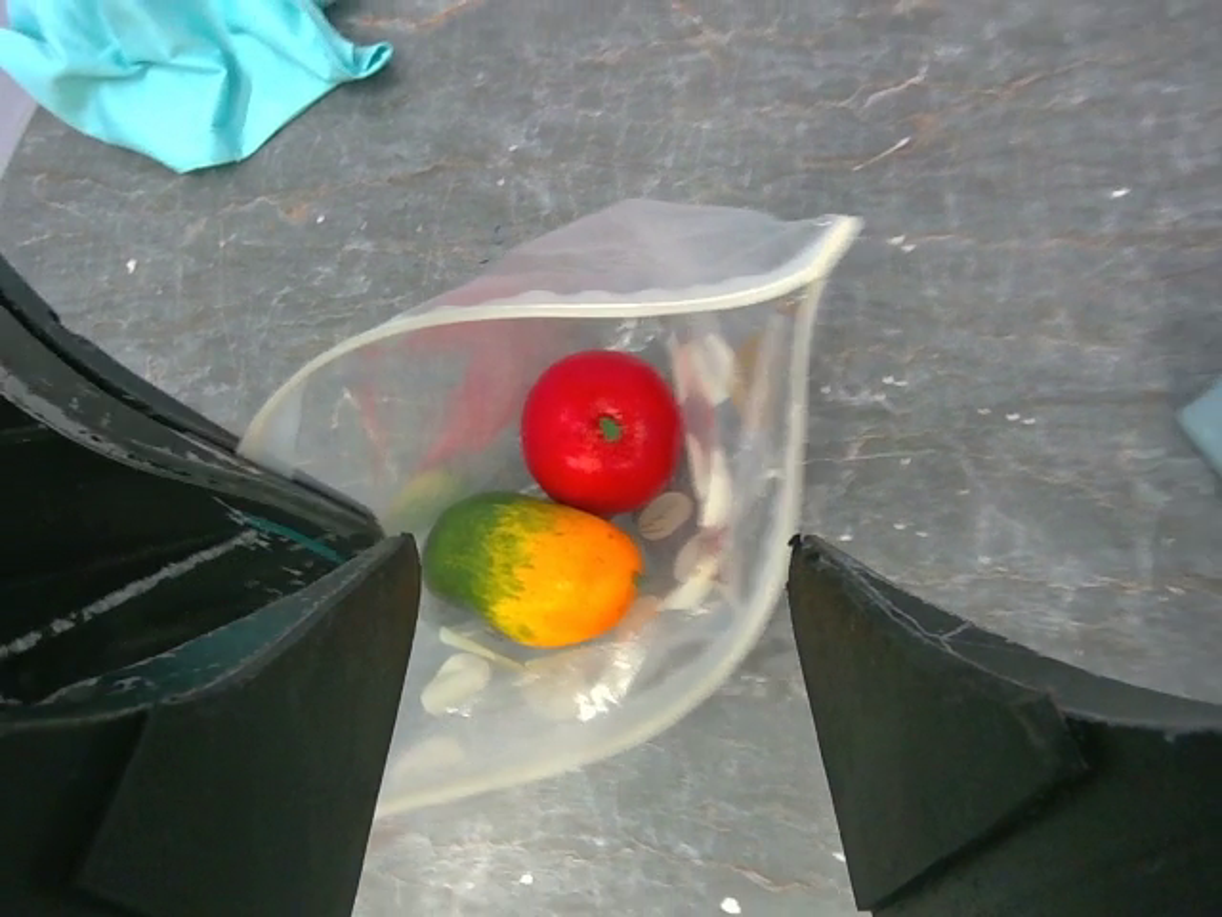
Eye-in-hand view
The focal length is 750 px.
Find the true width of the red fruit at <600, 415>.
My estimate is 7.2 cm.
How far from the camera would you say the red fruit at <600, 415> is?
Close to 32.5 cm.
